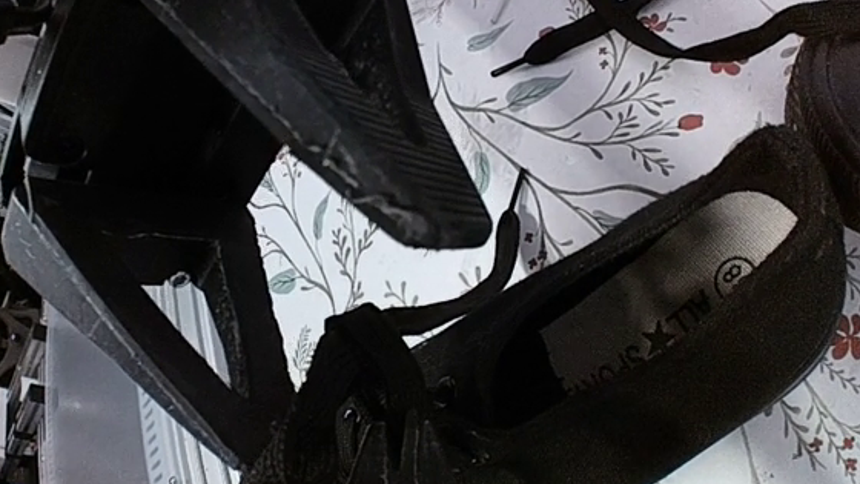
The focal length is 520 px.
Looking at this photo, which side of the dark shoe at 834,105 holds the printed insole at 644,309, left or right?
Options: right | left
left
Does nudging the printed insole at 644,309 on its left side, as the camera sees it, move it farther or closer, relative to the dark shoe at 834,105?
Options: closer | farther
closer
